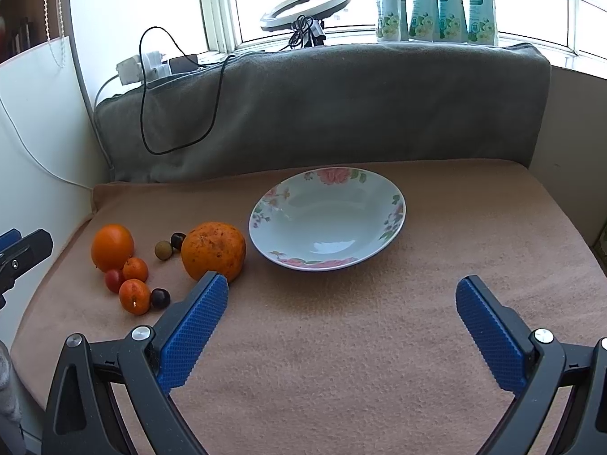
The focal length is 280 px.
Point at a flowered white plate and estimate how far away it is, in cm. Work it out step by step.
Pixel: (327, 218)
Endpoints: (250, 235), (404, 202)
Size in pixels = √((404 − 250)² + (235 − 202)²) = 157 px
Real size ≈ 17.8 cm
Depth = focal length × real size ÷ size in pixels = 280 × 17.8 ÷ 157 = 31.7 cm
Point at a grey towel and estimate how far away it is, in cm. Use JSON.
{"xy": [401, 101], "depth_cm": 35.7}
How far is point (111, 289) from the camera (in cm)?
25.5
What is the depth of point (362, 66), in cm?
33.1
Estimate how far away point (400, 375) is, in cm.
17.9
